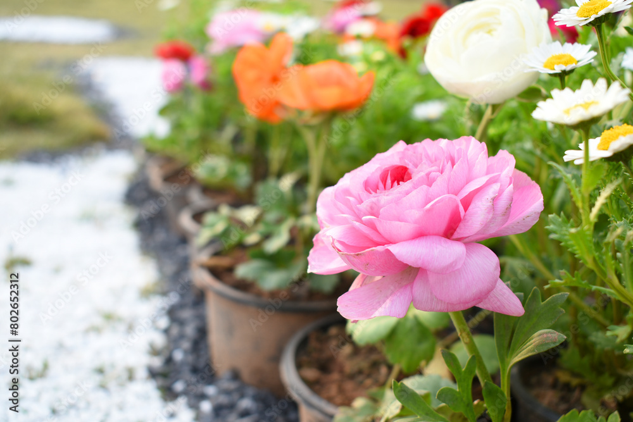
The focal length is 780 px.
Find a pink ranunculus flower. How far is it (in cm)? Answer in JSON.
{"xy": [424, 228], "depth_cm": 37.1}
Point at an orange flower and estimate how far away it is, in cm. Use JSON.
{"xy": [326, 88], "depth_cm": 58.3}
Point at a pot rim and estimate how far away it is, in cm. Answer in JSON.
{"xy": [254, 298], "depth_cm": 66.2}
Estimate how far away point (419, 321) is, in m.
0.522
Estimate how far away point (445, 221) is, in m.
0.371
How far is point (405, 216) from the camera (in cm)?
36.8
